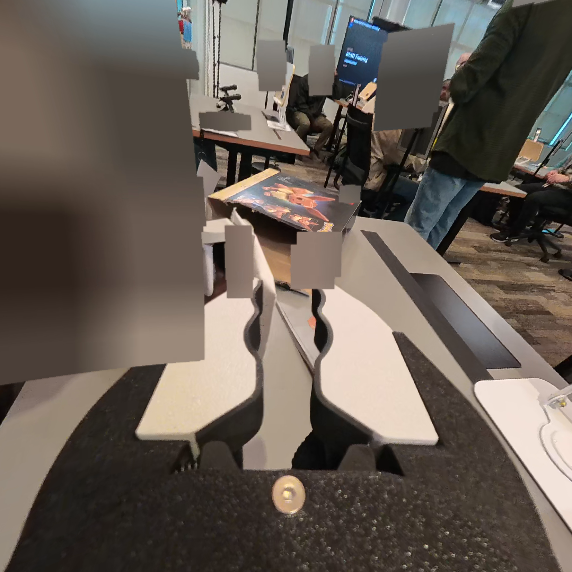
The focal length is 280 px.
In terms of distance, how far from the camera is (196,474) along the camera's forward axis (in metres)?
0.05

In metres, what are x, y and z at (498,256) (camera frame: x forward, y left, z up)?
(3.017, -2.298, 0.311)

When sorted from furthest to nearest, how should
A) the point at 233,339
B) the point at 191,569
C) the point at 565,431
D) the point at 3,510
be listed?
the point at 565,431, the point at 3,510, the point at 233,339, the point at 191,569

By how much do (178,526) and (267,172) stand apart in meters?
0.76

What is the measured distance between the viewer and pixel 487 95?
1181 millimetres

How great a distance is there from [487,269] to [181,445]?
3.30 meters

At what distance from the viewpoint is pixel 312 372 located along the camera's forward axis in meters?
0.37

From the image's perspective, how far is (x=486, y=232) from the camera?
353.7 cm

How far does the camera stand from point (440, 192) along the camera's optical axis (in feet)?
4.67

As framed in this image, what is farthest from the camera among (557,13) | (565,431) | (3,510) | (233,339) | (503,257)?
(503,257)

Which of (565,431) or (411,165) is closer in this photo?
(565,431)

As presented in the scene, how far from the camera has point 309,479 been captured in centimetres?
5.0

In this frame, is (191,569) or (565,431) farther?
(565,431)

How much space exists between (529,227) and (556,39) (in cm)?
328.2

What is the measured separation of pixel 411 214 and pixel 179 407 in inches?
68.03

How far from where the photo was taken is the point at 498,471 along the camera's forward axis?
5.6 centimetres

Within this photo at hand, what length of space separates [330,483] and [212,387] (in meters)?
0.04

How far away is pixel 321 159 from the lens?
4451 millimetres

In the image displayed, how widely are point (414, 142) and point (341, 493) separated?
216.3 cm

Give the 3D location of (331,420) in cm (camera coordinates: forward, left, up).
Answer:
(6.9, -1.1, -3.4)

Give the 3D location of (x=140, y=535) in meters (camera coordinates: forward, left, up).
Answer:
(0.043, 0.023, -0.040)

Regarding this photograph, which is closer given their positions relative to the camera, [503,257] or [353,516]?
[353,516]

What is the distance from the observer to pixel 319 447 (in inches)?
11.52
